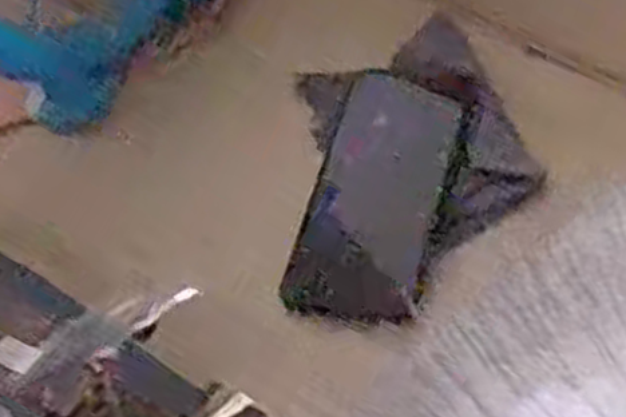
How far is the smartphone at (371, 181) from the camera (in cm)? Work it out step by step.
Edges: (415, 82), (339, 324)
Real size parallel to the image plane ≈ 14.3 cm
Apparent size = √((415 − 339)² + (324 − 82)²) = 254 px
Focal length ≈ 1050 px
Depth = focal length × real size ÷ apparent size = 1050 × 14.3 ÷ 254 = 59.1 cm
